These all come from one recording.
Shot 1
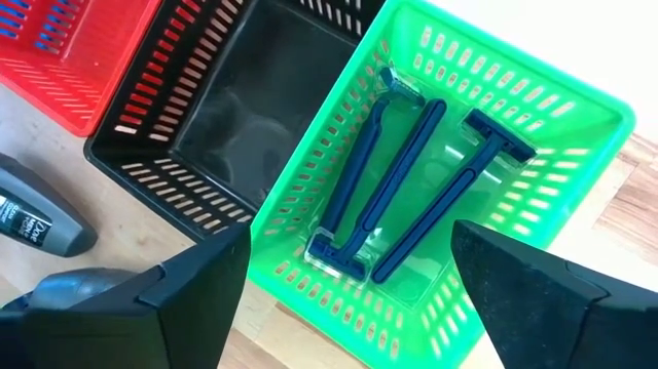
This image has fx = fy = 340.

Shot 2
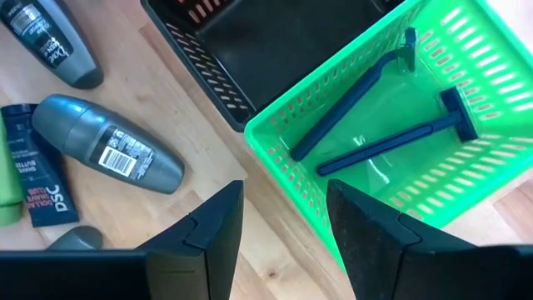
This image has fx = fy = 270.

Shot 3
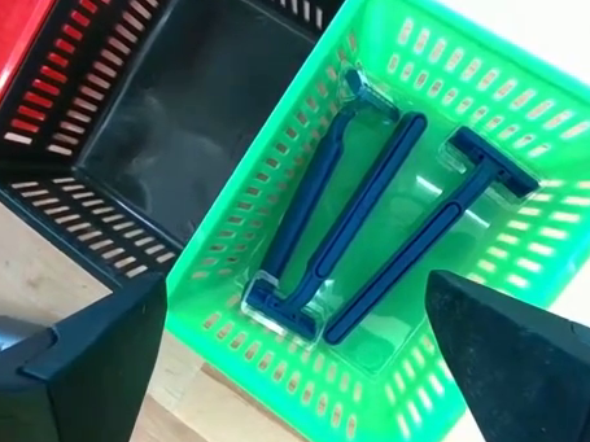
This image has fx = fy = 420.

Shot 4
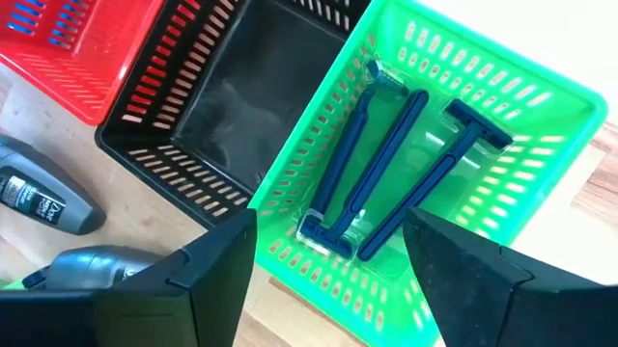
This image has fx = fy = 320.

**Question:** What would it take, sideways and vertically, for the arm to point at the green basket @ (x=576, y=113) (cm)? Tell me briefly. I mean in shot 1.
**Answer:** 9.8 cm to the right and 3.4 cm up.

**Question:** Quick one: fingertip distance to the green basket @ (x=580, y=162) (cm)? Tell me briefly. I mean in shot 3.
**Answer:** It's 12.7 cm.

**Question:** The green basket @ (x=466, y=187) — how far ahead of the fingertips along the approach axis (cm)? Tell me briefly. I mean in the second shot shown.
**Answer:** About 4.5 cm, forward only.

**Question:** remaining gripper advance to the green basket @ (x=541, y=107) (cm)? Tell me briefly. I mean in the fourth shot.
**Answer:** Estimated 6.0 cm.

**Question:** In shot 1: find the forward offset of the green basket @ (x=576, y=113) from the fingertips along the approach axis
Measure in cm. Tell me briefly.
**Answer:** Approx. 5.2 cm.

